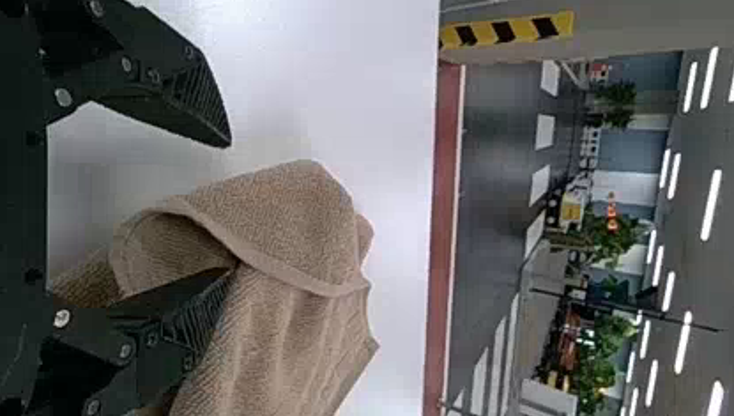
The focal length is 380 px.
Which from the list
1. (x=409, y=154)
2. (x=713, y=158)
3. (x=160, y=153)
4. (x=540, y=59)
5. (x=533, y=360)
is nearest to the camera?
(x=160, y=153)

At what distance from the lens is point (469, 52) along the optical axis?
2214 millimetres

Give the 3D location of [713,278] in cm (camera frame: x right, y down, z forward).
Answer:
(554.3, 113.3, 604.7)

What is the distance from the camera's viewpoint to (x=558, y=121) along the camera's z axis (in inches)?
320.28

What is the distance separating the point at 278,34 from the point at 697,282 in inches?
352.35

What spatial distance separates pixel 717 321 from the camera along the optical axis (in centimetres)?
556.8

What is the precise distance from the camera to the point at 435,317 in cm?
305.8

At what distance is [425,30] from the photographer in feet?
1.526

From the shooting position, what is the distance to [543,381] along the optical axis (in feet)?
27.645

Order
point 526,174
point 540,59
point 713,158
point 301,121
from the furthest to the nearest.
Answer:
1. point 713,158
2. point 526,174
3. point 540,59
4. point 301,121

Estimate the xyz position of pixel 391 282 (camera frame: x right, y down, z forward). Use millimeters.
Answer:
(31, 92, 474)

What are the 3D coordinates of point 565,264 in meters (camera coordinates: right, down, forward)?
(4.811, 1.376, 9.239)

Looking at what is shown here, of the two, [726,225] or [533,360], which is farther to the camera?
[533,360]

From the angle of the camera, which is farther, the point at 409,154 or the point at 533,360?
the point at 533,360

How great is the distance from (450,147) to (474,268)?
1.578m

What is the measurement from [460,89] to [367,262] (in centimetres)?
276.6

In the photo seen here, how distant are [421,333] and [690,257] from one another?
31.146 ft

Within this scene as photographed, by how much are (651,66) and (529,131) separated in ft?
31.009

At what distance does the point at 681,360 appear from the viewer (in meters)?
6.832

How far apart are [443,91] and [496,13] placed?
79.5 cm

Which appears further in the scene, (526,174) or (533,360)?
(533,360)

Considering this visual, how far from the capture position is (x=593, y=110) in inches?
511.26

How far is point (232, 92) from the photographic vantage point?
26.1 cm
